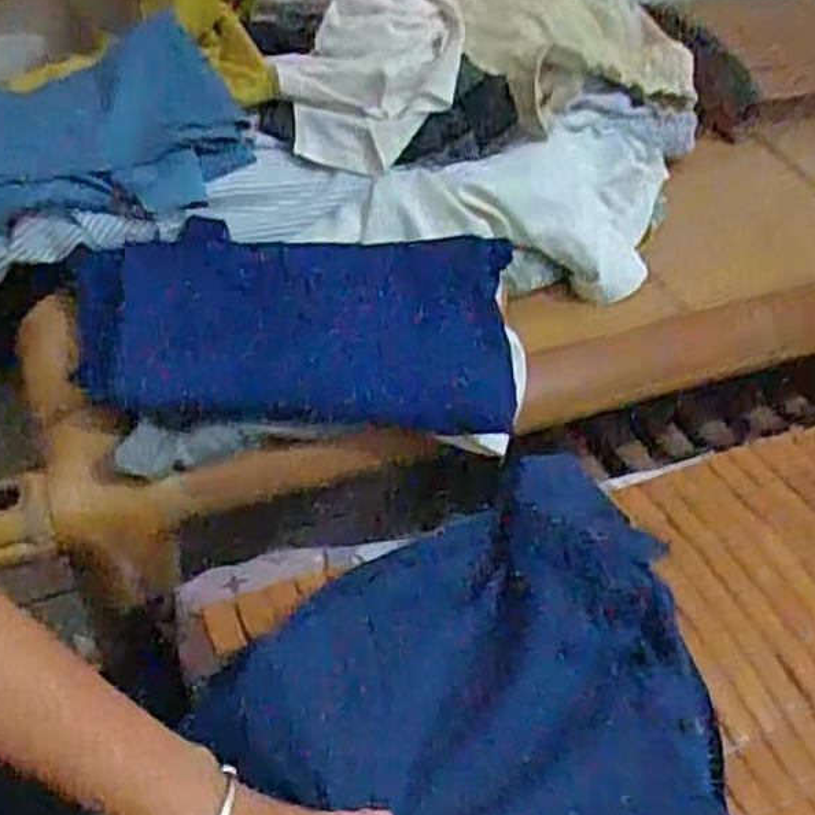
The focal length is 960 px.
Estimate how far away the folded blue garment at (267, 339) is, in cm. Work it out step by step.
Edge pixels: (77, 313), (509, 339)
Physical size ≈ 37.8 cm
Apparent size = √((509 - 77)² + (339 - 313)²) = 433 px
Depth = focal length · physical size / apparent size = 960 · 37.8 / 433 = 83.8 cm
